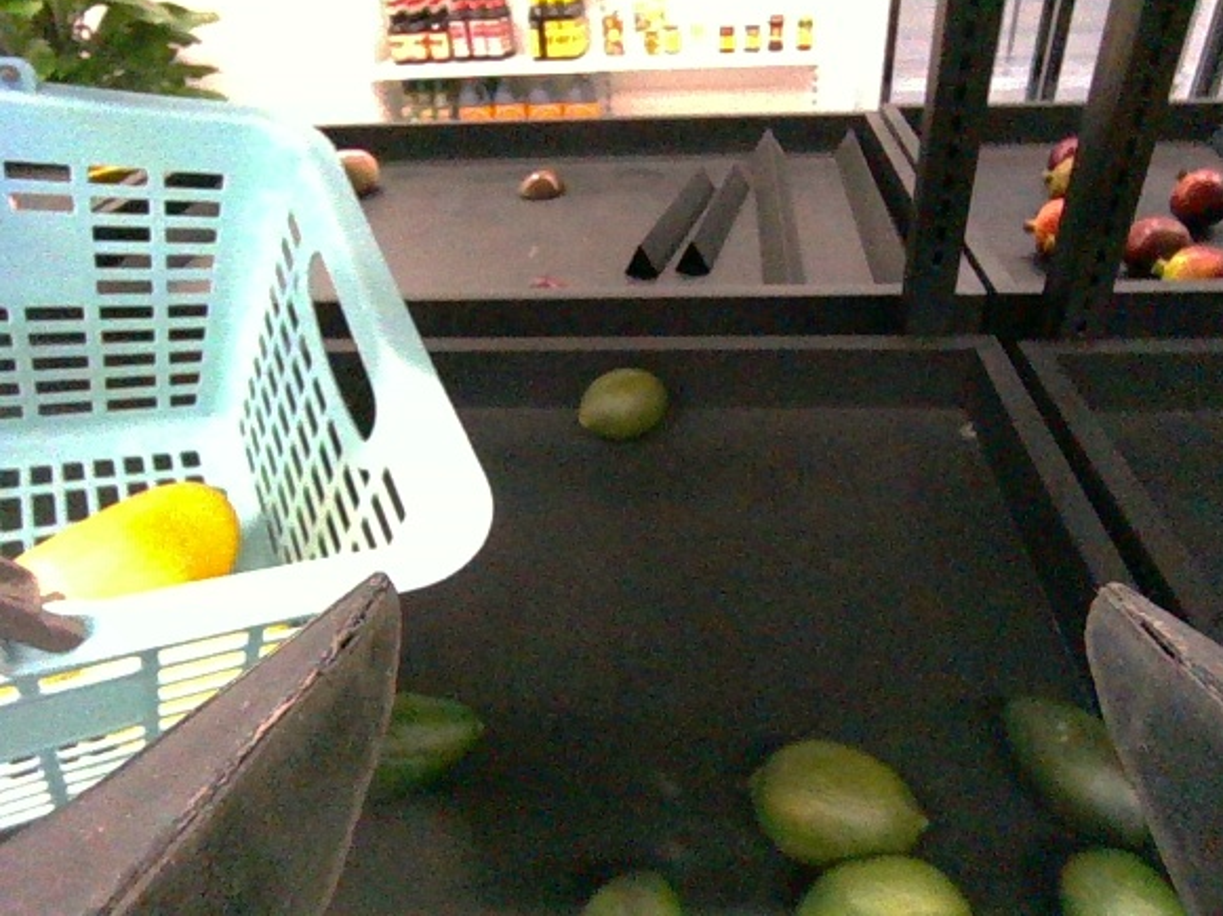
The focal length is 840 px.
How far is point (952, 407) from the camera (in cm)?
85.4
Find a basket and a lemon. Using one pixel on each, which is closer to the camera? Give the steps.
Basket: at (171, 226), depth ~ 40.1 cm
Lemon: at (830, 801), depth ~ 44.4 cm
Depths: 40.1 < 44.4
Closer to the camera: basket
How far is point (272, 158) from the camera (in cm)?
39.1
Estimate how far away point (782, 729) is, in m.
0.542
